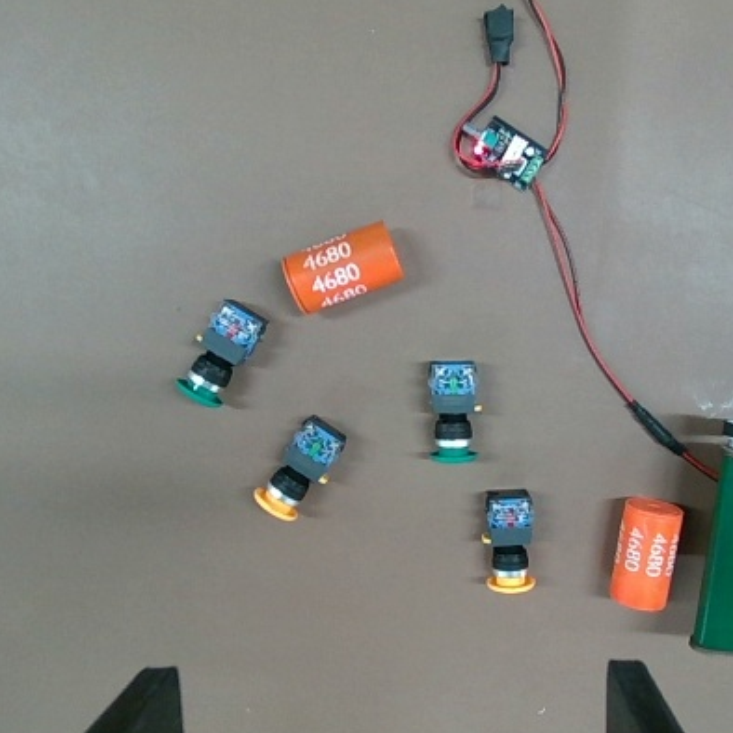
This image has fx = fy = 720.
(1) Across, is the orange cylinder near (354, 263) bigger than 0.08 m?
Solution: no
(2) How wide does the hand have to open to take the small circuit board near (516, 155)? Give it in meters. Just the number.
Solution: 0.034
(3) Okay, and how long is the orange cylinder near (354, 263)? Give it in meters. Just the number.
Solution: 0.081
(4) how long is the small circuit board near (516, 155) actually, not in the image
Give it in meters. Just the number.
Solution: 0.049
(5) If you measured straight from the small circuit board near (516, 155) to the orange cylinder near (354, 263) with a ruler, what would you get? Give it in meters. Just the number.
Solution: 0.146
